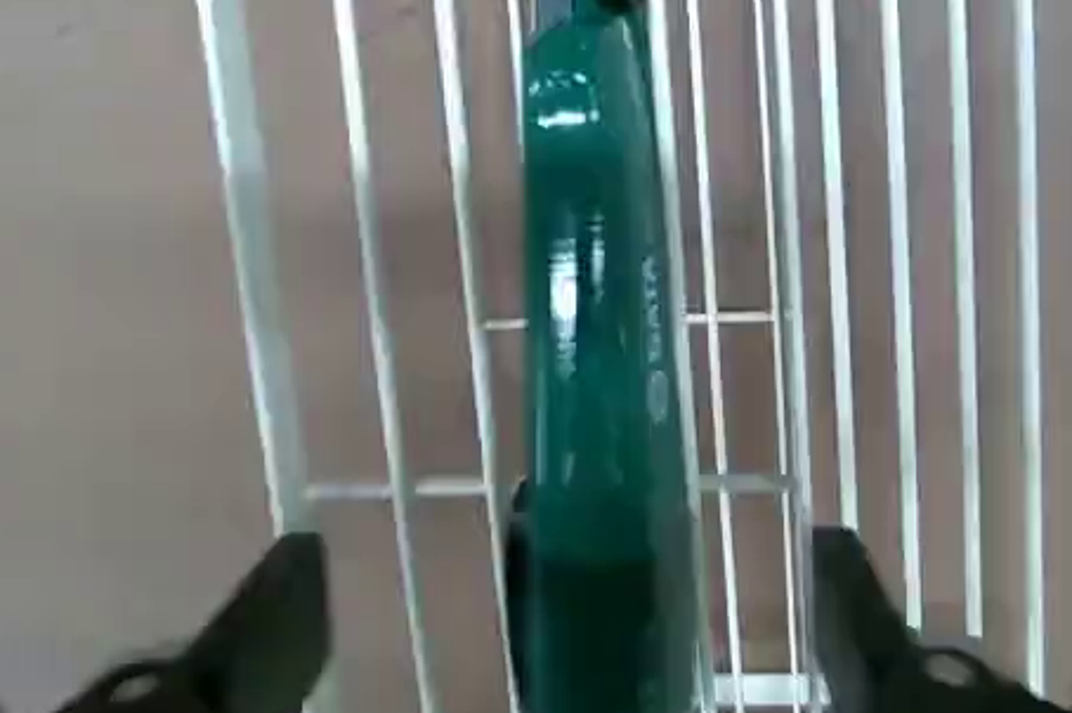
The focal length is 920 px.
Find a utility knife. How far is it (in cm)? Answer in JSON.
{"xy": [589, 360], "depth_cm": 14.4}
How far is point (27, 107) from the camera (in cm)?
33.6
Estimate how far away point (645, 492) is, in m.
0.15
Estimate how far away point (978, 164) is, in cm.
29.8
